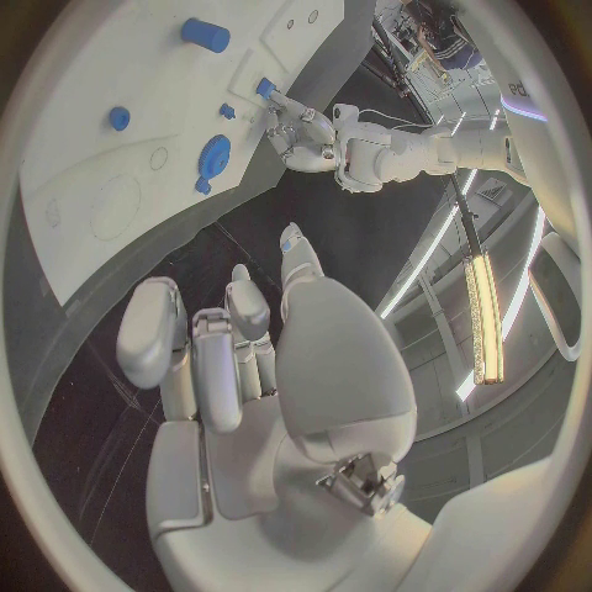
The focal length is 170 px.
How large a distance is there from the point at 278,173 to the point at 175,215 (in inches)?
22.76

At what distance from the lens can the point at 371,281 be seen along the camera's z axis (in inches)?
44.64

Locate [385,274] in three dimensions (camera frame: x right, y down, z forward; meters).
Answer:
(0.702, -0.122, 1.106)

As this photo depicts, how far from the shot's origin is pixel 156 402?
0.518 meters

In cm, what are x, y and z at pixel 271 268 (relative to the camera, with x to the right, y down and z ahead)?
(-11.9, -14.0, 107.5)

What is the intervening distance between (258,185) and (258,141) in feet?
0.834

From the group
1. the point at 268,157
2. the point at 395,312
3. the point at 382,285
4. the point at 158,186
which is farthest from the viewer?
the point at 395,312

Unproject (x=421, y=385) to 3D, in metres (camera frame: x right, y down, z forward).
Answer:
(1.904, 1.053, 1.838)

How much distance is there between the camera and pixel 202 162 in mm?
192

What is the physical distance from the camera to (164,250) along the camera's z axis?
0.837 ft

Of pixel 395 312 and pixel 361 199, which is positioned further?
pixel 395 312

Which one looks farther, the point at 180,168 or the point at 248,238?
the point at 248,238

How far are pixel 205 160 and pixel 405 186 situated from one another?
1.140 m

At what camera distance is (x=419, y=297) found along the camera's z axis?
2318 millimetres

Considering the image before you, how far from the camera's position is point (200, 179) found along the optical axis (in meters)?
0.223

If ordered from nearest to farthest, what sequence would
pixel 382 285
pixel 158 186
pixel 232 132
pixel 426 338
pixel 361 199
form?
pixel 158 186, pixel 232 132, pixel 361 199, pixel 382 285, pixel 426 338

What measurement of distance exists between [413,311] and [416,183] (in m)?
2.236

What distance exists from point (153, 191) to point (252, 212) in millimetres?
834

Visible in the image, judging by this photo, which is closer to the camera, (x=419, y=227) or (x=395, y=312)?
(x=419, y=227)

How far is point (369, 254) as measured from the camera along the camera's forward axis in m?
1.046

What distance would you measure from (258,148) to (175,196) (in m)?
0.244

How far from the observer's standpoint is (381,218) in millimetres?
937

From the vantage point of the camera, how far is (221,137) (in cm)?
19.3
